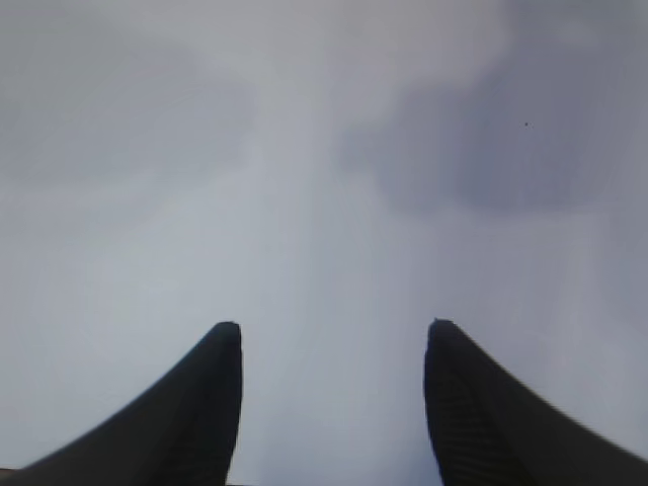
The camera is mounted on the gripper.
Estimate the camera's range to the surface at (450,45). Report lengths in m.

roughly 0.248 metres

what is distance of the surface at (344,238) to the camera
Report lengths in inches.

roughly 10.2 inches

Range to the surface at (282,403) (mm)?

roughly 269 millimetres

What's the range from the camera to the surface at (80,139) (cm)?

roughly 25.0 centimetres

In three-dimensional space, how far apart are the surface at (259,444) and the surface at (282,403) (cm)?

roughly 2.6 centimetres

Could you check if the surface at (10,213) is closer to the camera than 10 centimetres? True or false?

false

